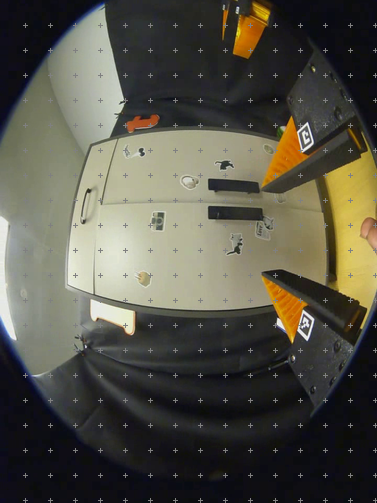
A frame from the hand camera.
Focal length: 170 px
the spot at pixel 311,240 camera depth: 36.2 centimeters.
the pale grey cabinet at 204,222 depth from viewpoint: 38.7 centimeters.
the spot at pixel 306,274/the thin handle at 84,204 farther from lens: The thin handle at 84,204.
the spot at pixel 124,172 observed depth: 41.7 centimeters.
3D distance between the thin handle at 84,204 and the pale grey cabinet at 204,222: 42.6 centimeters.
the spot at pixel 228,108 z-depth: 85.0 centimeters.
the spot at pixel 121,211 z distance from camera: 40.3 centimeters.
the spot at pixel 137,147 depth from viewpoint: 42.5 centimeters.
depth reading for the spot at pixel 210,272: 37.3 centimeters.
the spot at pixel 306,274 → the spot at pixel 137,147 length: 68.6 centimeters.
